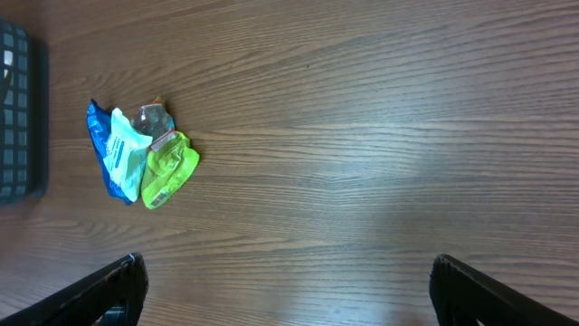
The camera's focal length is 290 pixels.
Where would the cream plastic packet at (x=128, y=143) land, bottom or top, once the image is given a quarter-turn clockwise?
top

Sorting detections by x descending, would the green packet at (x=172, y=158) come after or before an object sitting exactly at the image centre?
after

If the frame stays fixed, which way must the picture move to put the cream plastic packet at (x=128, y=143) in the centre, left or right?
right

If the green packet at (x=172, y=158) must leave the photo by the nearest side, which way does it travel, right or left?
left

